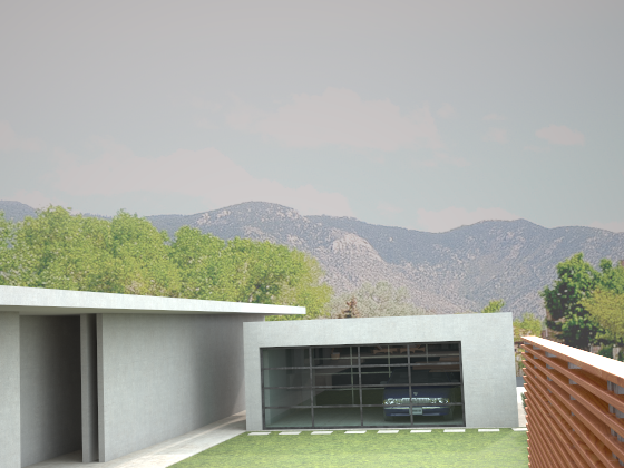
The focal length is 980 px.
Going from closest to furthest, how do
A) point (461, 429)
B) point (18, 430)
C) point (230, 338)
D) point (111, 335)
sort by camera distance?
point (18, 430) → point (111, 335) → point (461, 429) → point (230, 338)

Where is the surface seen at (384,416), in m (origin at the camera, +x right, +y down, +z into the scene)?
(1.82, 4.58, 24.88)

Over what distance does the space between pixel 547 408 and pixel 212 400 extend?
21500 millimetres

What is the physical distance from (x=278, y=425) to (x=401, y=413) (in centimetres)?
318

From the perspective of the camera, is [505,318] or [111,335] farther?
[505,318]

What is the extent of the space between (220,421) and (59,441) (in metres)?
7.51

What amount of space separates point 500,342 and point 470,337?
2.41 feet

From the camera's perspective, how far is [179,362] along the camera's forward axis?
25.0 m

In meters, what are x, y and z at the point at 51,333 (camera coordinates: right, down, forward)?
(-5.58, 2.14, 20.93)

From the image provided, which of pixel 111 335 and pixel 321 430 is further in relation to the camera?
pixel 321 430

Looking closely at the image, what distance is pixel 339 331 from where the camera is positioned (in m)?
25.1

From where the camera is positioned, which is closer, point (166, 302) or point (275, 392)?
point (166, 302)

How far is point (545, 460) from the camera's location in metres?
8.01

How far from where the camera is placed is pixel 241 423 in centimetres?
2710

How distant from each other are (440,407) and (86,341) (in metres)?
9.37

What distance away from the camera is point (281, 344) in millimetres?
25311

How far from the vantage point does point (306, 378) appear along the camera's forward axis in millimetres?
25277

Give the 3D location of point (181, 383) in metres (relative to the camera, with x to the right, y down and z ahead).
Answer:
(-3.33, 3.82, 24.96)

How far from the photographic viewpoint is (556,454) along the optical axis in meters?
6.50

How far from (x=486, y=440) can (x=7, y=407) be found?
10638 millimetres

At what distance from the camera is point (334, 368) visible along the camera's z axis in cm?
2518

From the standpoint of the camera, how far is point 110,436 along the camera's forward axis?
20.0m

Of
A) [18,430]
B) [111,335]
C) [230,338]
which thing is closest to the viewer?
[18,430]
